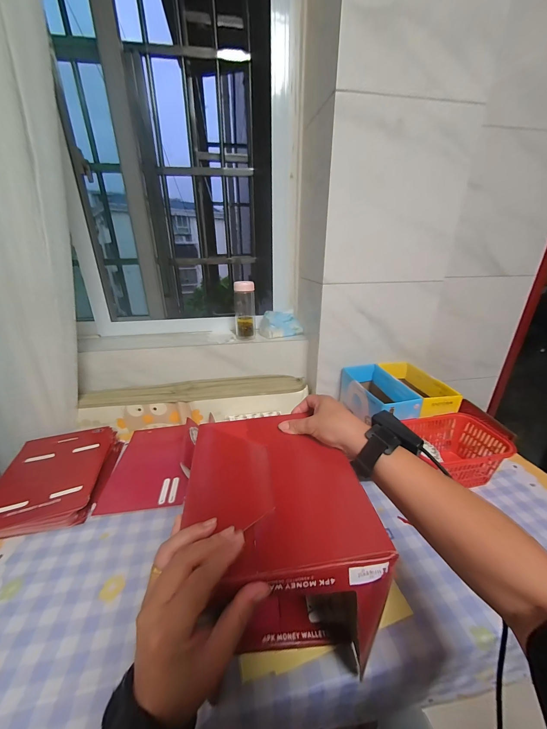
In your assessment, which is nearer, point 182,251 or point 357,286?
point 357,286

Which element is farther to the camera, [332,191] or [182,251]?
[182,251]

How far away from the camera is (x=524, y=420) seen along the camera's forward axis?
4.925 ft

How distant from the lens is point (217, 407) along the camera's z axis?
80.7cm

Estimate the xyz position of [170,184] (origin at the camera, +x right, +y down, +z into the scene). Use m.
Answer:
(-0.395, -0.686, 1.014)

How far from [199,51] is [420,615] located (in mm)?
1564

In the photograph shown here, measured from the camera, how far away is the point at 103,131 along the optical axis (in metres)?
0.94

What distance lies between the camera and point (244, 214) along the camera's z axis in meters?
1.14

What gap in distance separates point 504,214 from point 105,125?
1.38 meters

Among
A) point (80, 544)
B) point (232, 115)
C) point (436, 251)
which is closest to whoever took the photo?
point (80, 544)

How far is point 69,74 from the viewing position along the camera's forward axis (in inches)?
33.22

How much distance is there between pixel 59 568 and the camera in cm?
45.5

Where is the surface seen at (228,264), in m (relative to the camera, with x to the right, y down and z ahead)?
(-0.199, -0.444, 1.182)

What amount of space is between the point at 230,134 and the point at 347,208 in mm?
719

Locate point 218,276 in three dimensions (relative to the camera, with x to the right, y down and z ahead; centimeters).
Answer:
(-24.5, -39.3, 118.2)

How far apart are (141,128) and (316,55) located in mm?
611

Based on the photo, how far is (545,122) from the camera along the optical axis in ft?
2.49

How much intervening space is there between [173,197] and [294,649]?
129.9 centimetres

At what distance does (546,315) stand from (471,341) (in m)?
0.51

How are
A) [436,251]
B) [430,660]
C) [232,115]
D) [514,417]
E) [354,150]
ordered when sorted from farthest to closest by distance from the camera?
1. [514,417]
2. [232,115]
3. [436,251]
4. [354,150]
5. [430,660]

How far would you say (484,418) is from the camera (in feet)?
3.31

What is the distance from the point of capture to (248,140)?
104.0 cm

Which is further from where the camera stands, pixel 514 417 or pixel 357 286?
pixel 514 417
